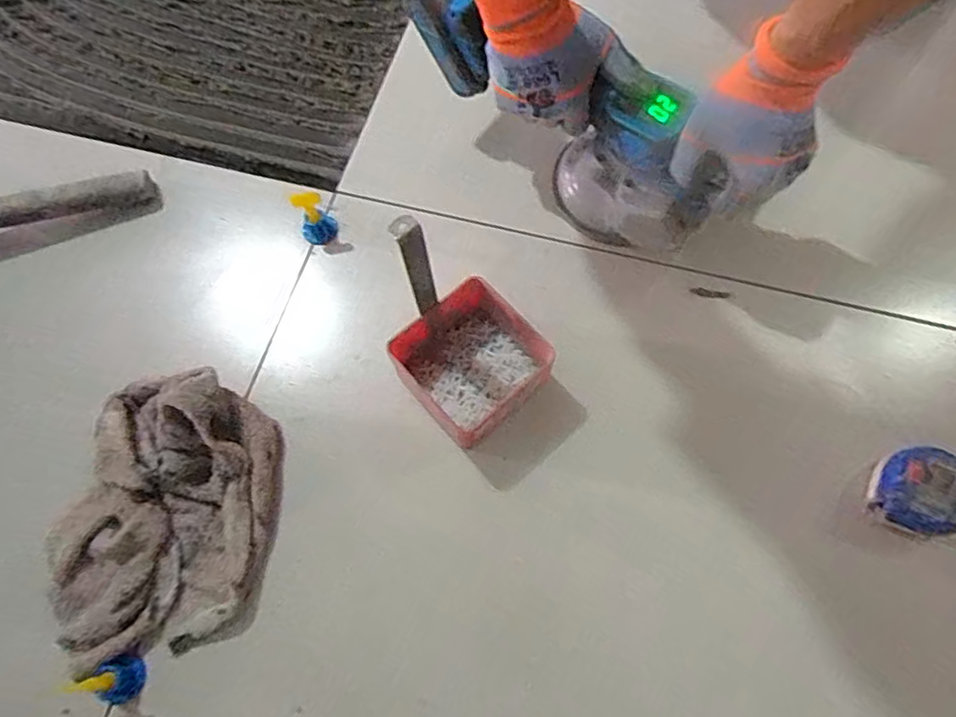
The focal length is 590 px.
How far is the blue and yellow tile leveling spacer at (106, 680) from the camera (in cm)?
40.8
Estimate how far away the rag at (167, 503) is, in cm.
44.8
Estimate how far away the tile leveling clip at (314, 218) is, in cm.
54.5
